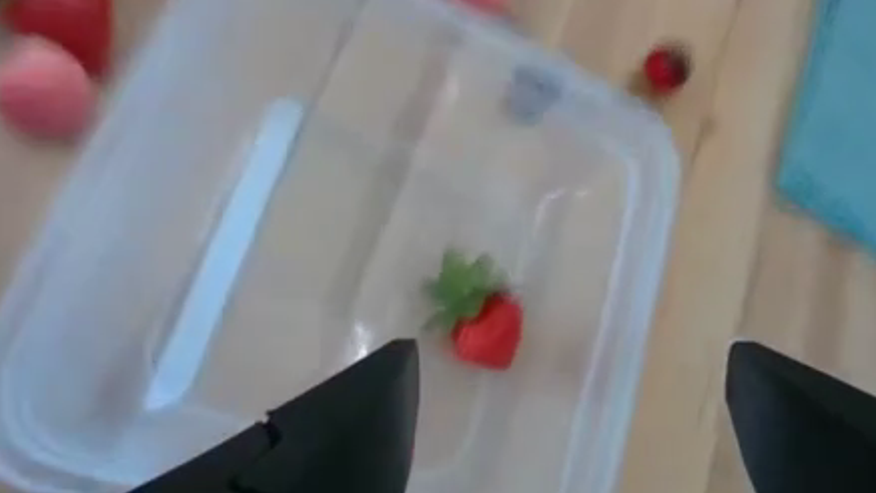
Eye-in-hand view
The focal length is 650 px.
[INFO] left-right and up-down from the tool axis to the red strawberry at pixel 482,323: 0.9 inches to the left, 1.9 inches down
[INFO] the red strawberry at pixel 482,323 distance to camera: 9.4 inches
